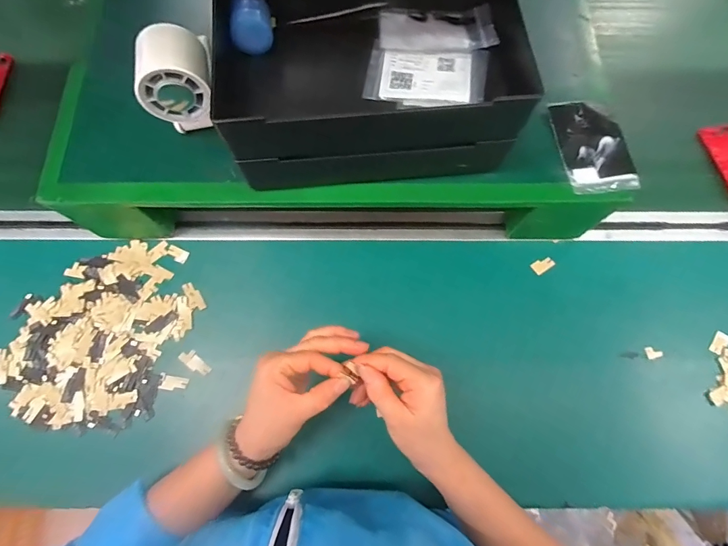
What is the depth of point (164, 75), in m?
0.35
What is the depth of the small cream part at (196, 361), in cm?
45.8
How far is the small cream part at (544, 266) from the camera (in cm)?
49.3
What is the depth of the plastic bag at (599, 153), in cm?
41.2
